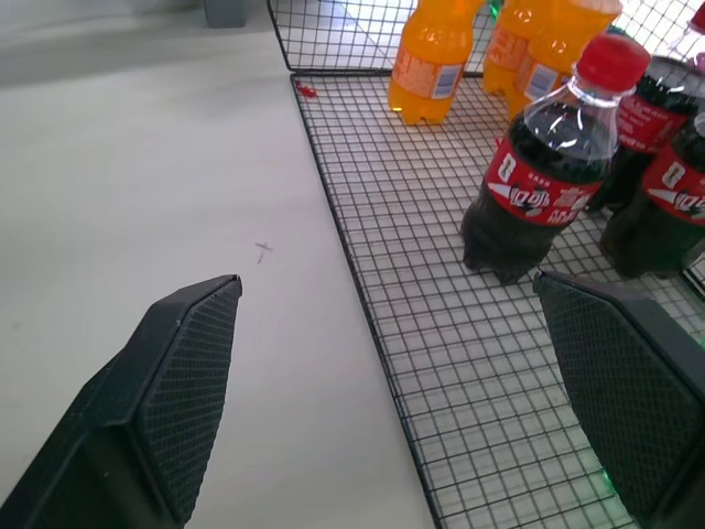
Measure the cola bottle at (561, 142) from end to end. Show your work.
Real span ≈ 14.8 cm
Endpoints: (495, 272), (616, 36)
Span in pixels = √((616 - 495)² + (272 - 36)²) = 265 px
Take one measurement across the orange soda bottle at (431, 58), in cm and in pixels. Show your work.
Real span ≈ 5.7 cm
Endpoints: (398, 51), (464, 66)
Span in pixels = √((464 - 398)² + (66 - 51)²) = 68 px
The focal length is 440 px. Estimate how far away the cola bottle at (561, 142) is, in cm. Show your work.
Depth = focal length × real span / span in pixels = 440 × 14.8 / 265 = 24.6 cm
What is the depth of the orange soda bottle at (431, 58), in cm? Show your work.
Depth = focal length × real span / span in pixels = 440 × 5.7 / 68 = 36.9 cm
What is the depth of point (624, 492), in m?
0.070
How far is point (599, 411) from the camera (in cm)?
7.6
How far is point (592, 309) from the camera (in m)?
0.078
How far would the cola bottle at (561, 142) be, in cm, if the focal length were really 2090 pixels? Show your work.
Depth = focal length × real span / span in pixels = 2090 × 14.8 / 265 = 116.7 cm
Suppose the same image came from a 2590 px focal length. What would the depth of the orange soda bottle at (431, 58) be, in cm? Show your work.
Depth = focal length × real span / span in pixels = 2590 × 5.7 / 68 = 217.1 cm
